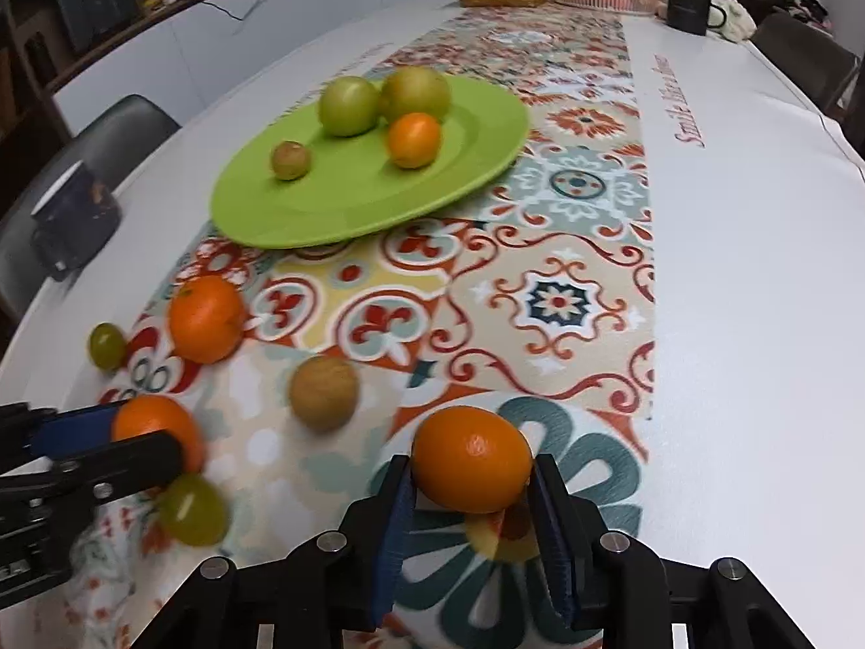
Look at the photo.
If a scanner swept across the photo starting from its right edge, which would it reach first, the orange at pixel (471, 460) or the small brown fruit at pixel (326, 386)?
the orange

If a laser pointer held at the small brown fruit at pixel (326, 386) put its dot on the orange at pixel (471, 460), in which direction across the image was it shining, left or right?
right

